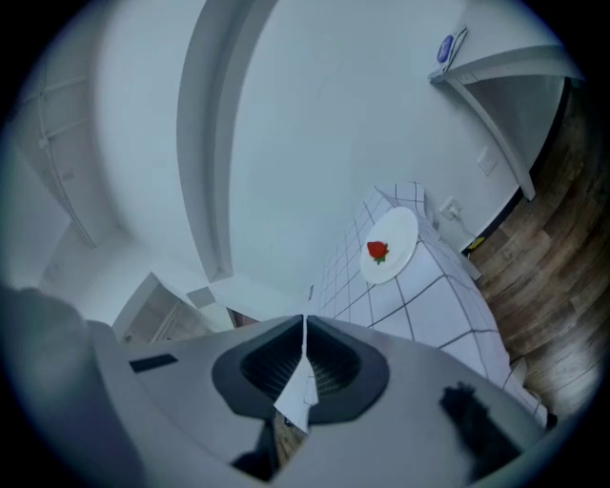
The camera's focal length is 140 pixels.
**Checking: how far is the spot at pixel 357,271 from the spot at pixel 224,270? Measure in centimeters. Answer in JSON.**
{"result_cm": 118.3}

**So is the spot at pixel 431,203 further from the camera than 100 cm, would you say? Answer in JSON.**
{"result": false}

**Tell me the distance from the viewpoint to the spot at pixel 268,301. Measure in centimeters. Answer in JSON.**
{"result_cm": 113.9}

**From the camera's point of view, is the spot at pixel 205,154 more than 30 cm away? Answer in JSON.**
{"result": true}

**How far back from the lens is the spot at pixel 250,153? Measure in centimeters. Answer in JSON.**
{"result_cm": 49.8}

